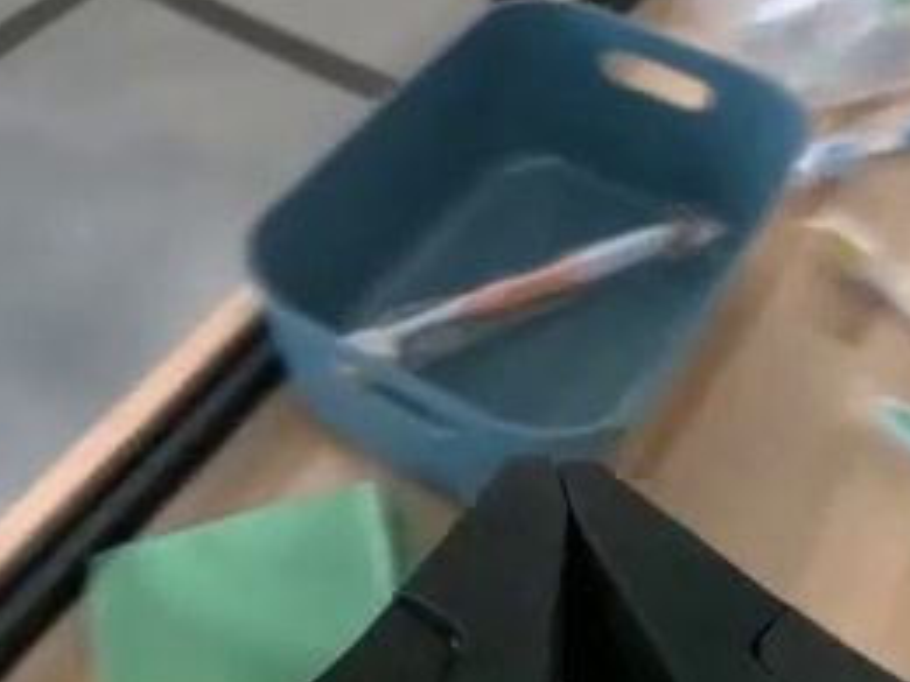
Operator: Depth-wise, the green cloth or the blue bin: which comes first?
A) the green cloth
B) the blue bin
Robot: A) the green cloth
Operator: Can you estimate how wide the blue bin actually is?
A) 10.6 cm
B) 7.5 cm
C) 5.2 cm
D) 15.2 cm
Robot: D) 15.2 cm
